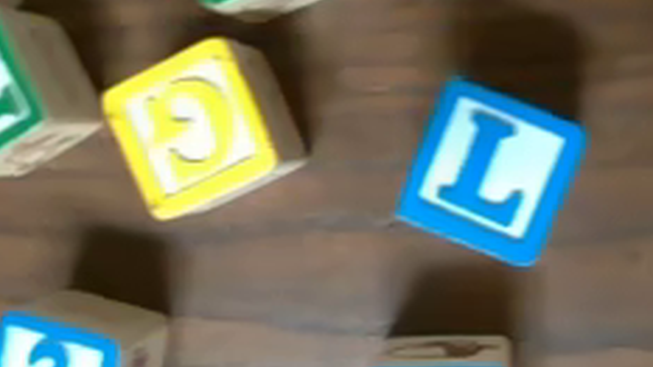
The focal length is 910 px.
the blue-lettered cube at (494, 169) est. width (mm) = 30
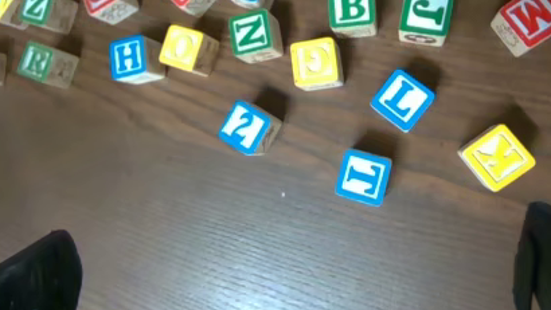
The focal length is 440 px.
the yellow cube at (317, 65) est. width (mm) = 32
